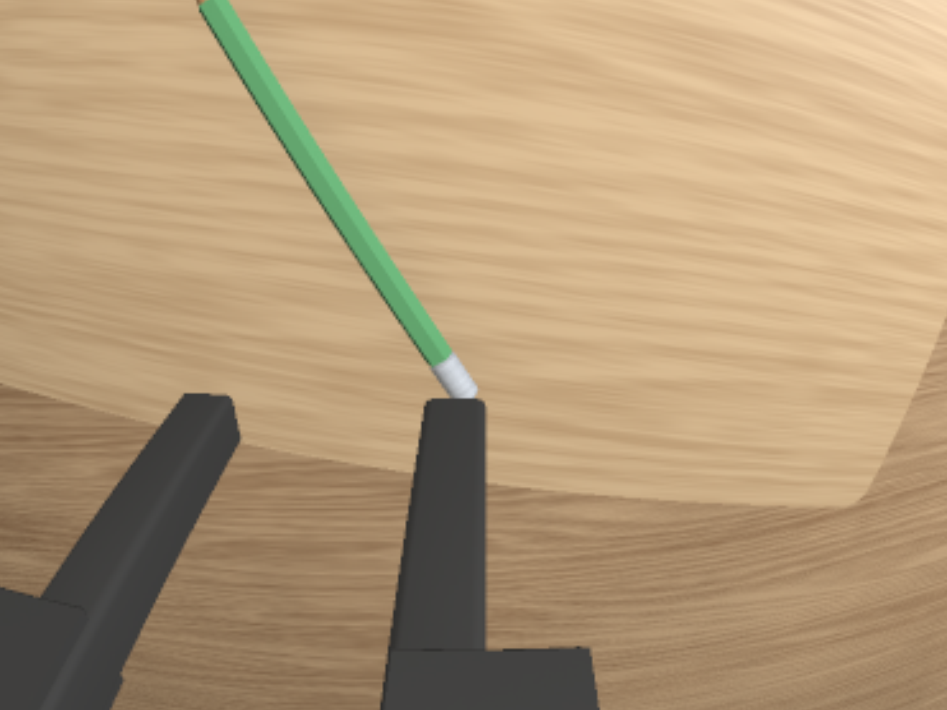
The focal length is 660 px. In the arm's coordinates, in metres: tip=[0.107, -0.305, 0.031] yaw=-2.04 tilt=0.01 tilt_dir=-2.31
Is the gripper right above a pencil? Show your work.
Pencil: at (325, 182)
Going straight down, the gripper lands at: (378, 287)
Gap right in the image ≈ -0.011 m
Gap up in the image ≈ 0.030 m
Image right, in the arm's axes = (cos(yaw), sin(yaw)) = (cos(-2.04), sin(-2.04)) = (-0.452, -0.892)
Image up, in the arm's axes = (-sin(yaw), cos(yaw)) = (0.892, -0.452)
Move = gap right × image right + gap up × image up = -0.011 × (-0.452, -0.892) + 0.030 × (0.892, -0.452) = (0.032, -0.004) m
Goal = tip + move = (0.107, -0.305) + (0.032, -0.004) = (0.139, -0.309) m
Distance to move = √(0.032² + (-0.004)²) = 0.032 m
Lined up (within 0.02 m)? 0.032 ≥ 0.02, so no
